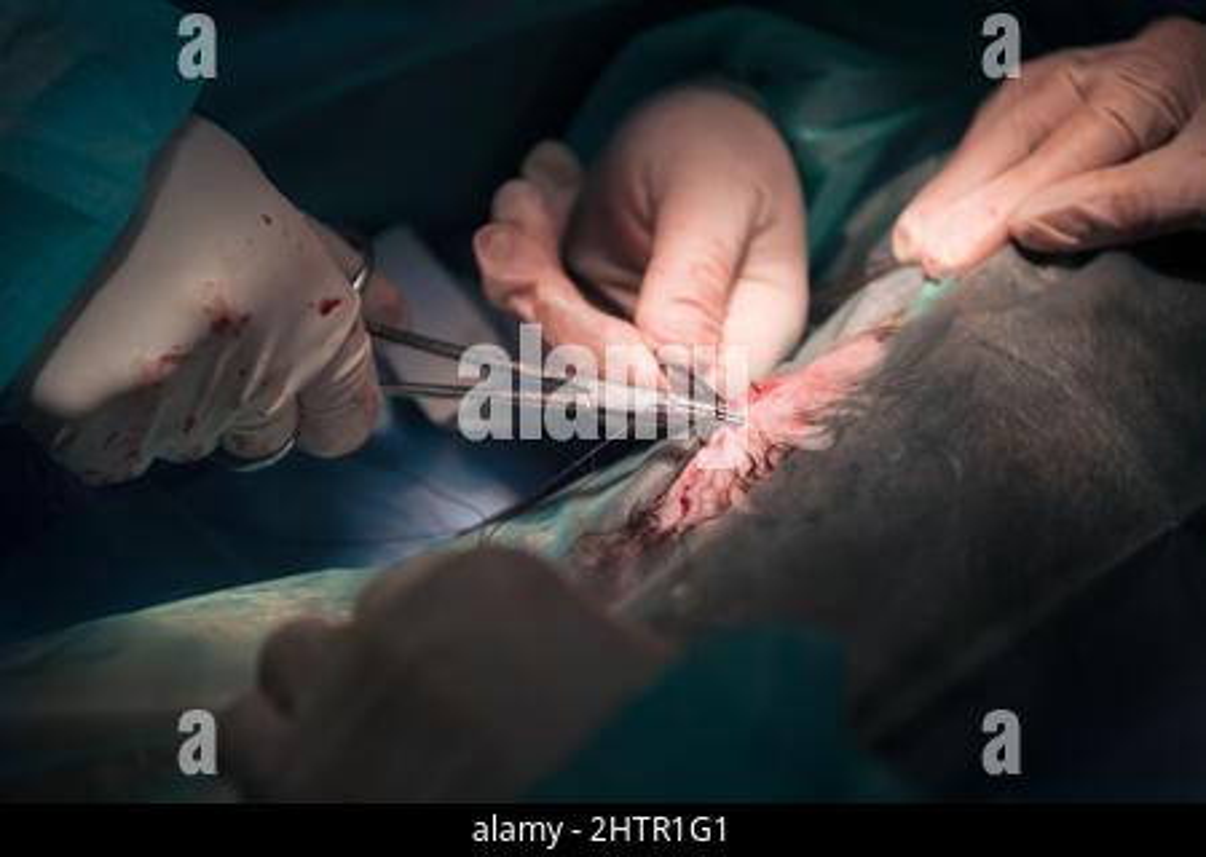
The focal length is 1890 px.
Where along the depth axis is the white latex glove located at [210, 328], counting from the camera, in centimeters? Approx. 51.1 centimeters
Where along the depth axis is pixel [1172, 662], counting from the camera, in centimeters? Approx. 50.1 centimeters
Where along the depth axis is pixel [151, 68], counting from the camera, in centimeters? Approx. 52.1 centimeters
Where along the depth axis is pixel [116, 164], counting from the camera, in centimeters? Approx. 50.3 centimeters
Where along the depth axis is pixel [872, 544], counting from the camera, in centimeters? Approx. 46.8 centimeters
